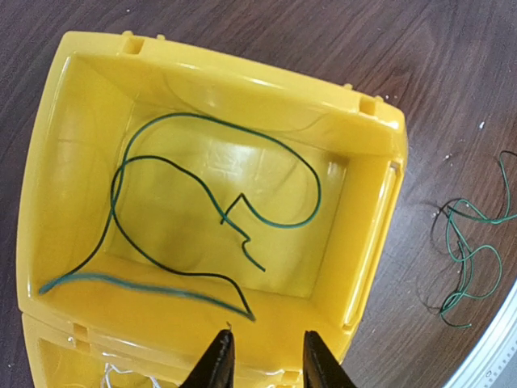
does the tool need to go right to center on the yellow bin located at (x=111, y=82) no
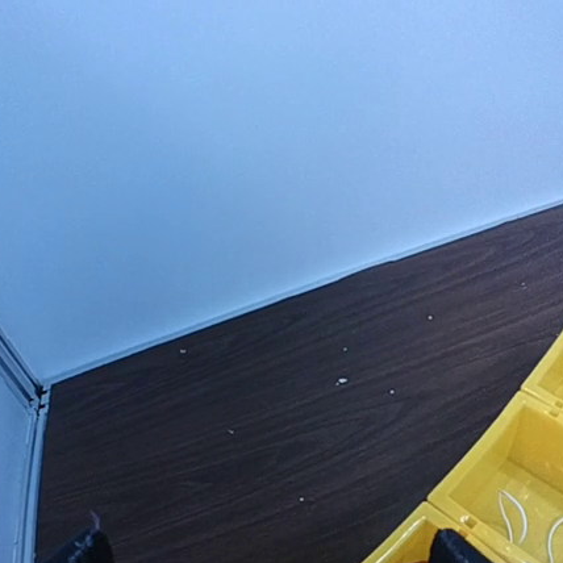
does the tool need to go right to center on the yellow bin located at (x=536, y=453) yes
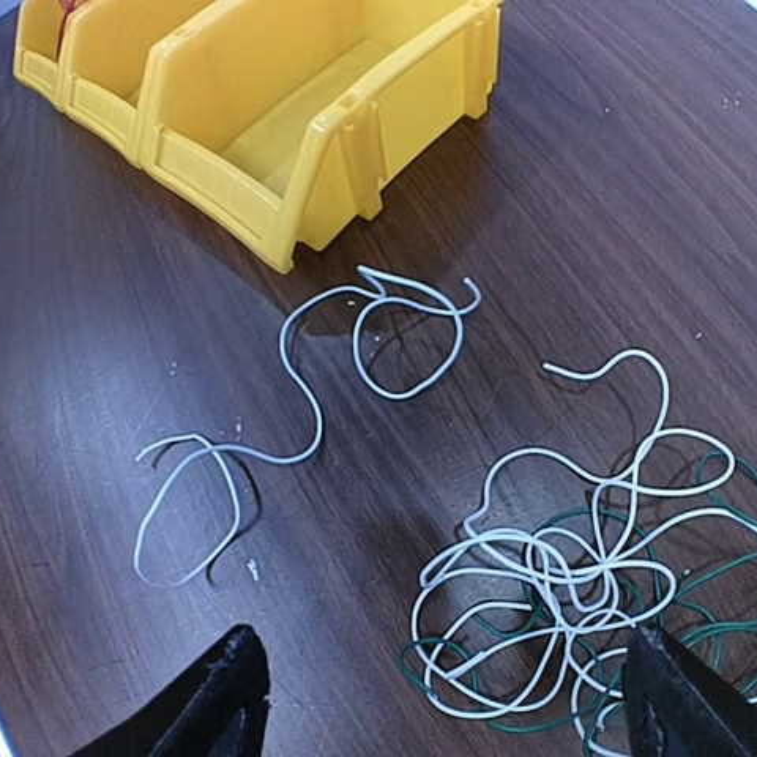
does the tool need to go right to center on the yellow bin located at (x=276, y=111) no
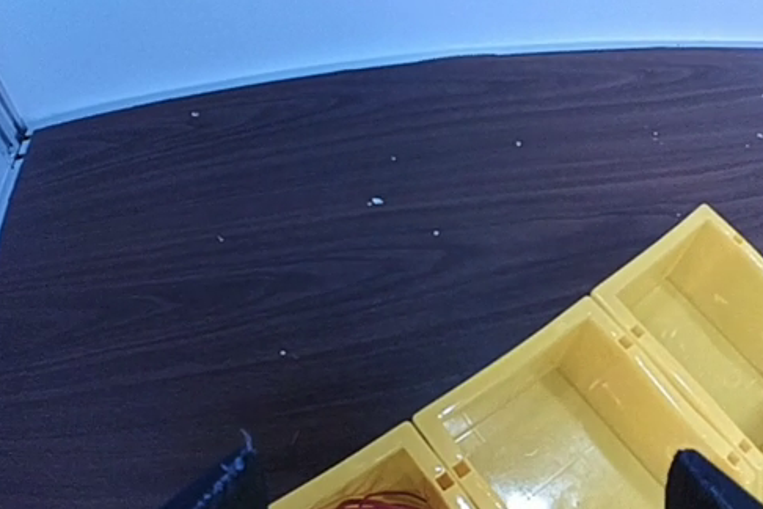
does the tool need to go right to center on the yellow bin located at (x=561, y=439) yes
